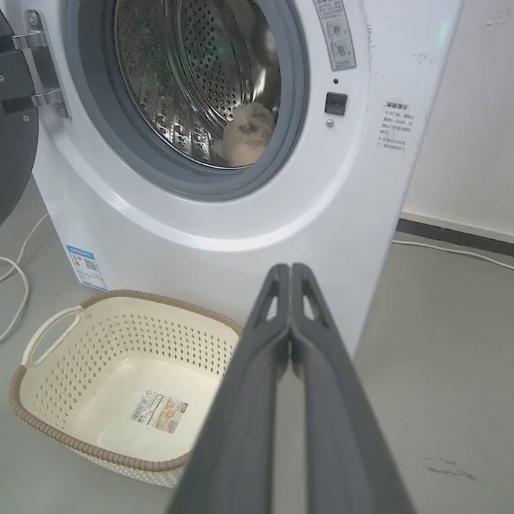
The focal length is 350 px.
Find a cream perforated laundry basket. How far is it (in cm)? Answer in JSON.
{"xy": [113, 393], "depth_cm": 61.1}
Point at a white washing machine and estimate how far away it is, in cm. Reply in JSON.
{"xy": [212, 120], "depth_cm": 85.4}
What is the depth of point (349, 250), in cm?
46.7
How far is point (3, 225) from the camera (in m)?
0.992
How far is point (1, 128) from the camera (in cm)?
45.7
